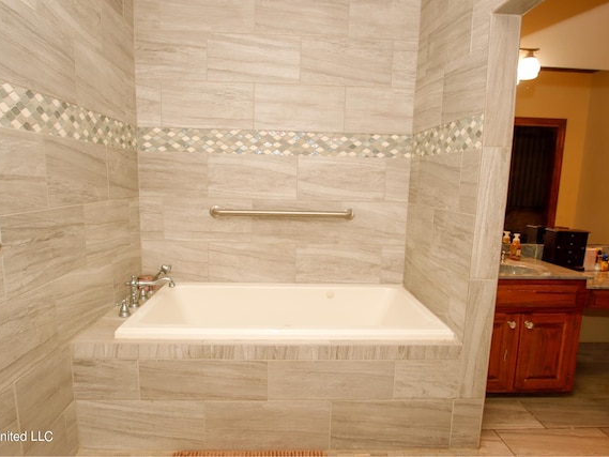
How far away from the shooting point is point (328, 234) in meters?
2.41

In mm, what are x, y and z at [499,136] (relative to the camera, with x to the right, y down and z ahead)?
(854, -404, 1540)

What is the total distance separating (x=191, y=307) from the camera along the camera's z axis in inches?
90.3

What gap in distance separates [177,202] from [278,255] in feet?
2.51

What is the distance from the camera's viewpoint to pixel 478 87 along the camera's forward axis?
159cm

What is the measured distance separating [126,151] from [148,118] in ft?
0.91

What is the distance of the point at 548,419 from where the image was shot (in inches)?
79.8

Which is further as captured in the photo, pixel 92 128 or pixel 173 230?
pixel 173 230

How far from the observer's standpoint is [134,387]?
5.33 feet

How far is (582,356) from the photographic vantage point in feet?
8.93

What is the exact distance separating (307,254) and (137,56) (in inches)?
65.4

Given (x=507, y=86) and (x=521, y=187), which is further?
(x=521, y=187)

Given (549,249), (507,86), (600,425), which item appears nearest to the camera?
(507,86)

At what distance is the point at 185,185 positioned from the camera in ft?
7.57

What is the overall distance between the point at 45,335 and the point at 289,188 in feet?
4.94

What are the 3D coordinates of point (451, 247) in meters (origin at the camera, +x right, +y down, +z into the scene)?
(0.76, 0.10, 1.82)

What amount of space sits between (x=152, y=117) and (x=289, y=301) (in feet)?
4.91

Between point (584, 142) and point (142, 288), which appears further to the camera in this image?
point (584, 142)

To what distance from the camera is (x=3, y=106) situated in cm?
119

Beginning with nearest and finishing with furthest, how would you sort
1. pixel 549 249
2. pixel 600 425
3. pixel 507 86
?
1. pixel 507 86
2. pixel 600 425
3. pixel 549 249

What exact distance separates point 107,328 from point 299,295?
1140mm

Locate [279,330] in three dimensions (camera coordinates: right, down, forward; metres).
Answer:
(-0.12, 0.49, 1.69)

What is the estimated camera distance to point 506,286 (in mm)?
2027
